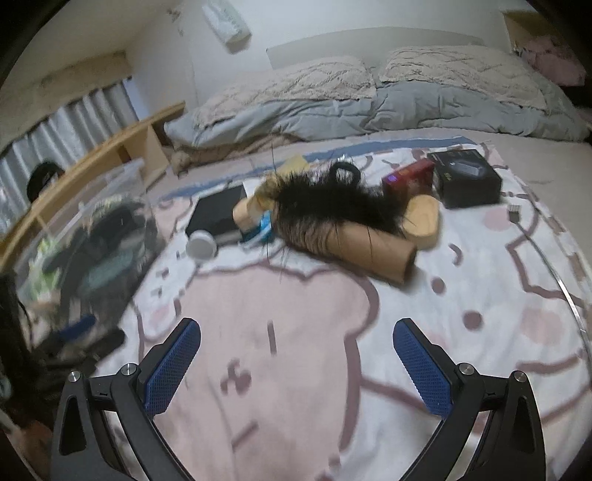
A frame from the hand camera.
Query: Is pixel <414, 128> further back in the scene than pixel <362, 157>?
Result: yes
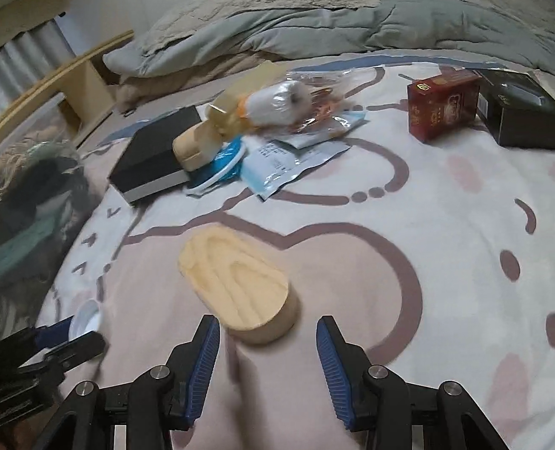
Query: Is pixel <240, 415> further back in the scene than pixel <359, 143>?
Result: no
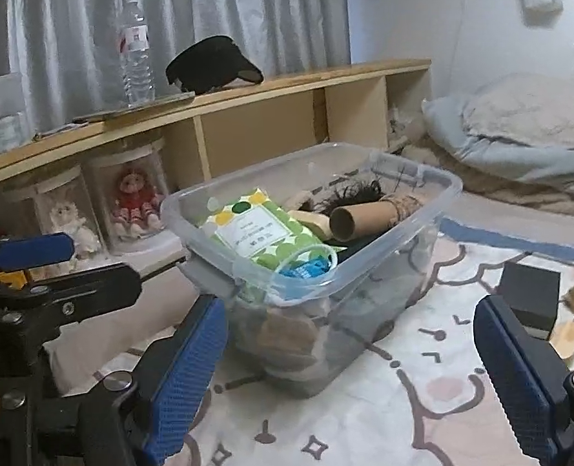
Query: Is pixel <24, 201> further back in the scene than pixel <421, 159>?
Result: no
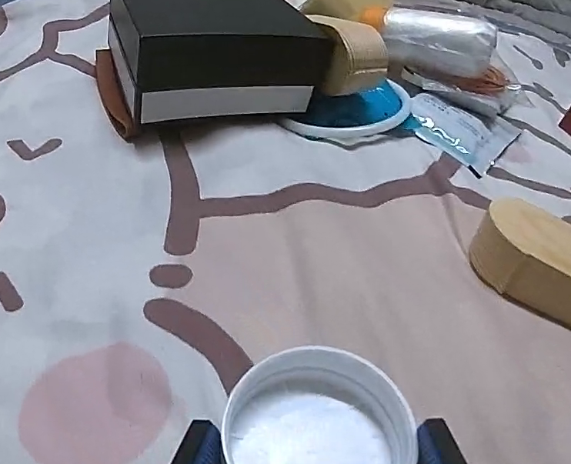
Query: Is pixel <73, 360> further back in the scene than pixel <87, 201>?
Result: no
